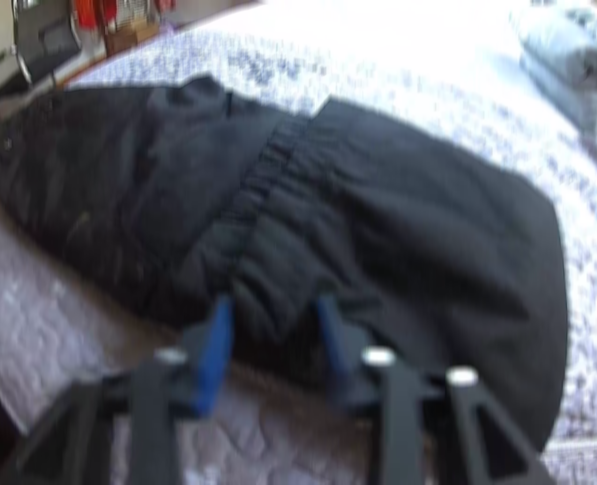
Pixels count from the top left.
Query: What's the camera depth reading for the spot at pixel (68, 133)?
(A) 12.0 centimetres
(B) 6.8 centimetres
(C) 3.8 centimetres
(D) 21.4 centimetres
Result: D
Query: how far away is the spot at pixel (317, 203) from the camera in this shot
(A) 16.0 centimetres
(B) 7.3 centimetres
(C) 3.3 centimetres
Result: A
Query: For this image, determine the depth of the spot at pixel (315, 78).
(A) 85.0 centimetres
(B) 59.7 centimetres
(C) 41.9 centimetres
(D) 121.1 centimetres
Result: C
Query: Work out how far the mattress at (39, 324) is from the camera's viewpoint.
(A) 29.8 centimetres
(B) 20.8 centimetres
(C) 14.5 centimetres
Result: C
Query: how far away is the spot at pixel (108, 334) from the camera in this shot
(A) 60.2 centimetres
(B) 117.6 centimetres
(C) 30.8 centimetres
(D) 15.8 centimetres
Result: D
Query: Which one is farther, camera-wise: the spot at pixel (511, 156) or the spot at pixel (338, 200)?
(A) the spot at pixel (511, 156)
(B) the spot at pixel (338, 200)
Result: A
